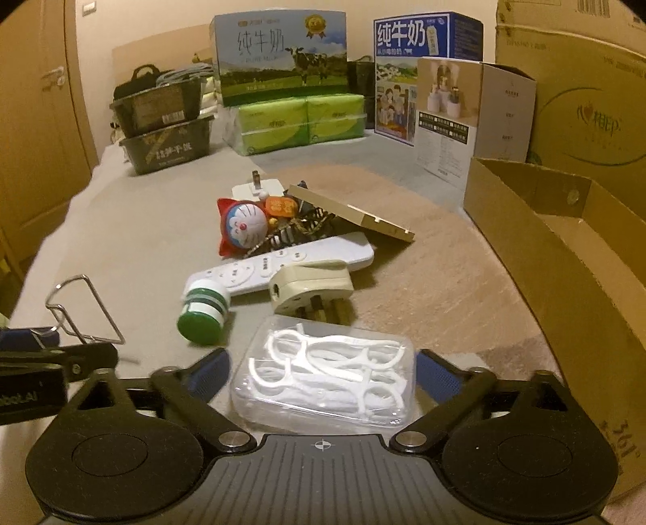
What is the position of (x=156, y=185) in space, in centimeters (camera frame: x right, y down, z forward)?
(-27.9, -15.8, 44.0)

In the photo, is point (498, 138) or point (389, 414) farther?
point (498, 138)

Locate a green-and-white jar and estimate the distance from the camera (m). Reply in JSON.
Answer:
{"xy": [204, 313], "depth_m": 0.172}

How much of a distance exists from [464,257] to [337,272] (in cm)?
13.6

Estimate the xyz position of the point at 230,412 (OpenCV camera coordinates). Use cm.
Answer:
(-4.6, 6.7, 13.8)

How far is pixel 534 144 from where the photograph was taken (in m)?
0.343

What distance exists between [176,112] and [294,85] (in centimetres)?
24.2

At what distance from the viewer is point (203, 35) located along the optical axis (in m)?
1.095

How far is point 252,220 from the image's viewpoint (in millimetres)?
246

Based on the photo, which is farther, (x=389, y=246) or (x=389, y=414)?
(x=389, y=246)

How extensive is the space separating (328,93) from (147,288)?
542 millimetres

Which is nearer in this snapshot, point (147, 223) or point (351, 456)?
point (351, 456)

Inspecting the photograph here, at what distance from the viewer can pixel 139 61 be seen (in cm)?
102.8

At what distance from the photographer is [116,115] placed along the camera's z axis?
43.2 cm

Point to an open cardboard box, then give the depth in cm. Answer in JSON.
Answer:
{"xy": [565, 263], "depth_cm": 14.6}

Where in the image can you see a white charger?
[254, 188]

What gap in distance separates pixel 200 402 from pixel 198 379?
28 mm

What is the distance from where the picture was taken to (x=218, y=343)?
18.7 centimetres

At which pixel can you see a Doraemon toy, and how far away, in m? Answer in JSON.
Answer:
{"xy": [242, 226], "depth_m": 0.241}

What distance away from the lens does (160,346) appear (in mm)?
184

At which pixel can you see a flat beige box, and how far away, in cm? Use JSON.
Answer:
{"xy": [355, 216], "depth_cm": 20.9}

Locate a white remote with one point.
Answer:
(283, 259)

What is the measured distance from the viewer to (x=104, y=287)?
23.5 cm
